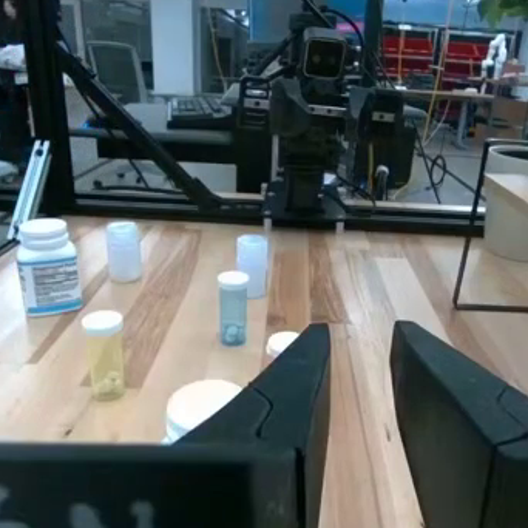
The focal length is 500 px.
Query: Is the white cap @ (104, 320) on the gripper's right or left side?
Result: left
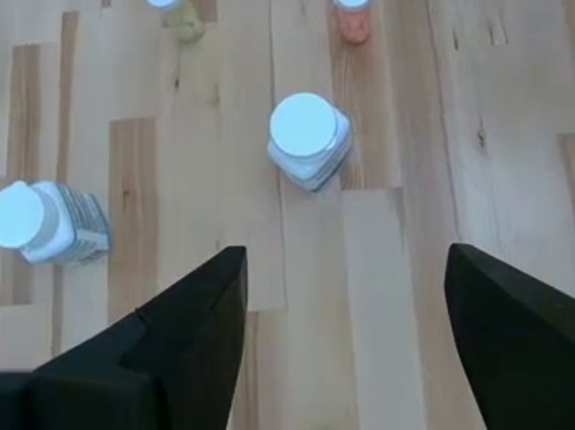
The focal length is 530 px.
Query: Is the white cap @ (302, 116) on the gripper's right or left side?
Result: left
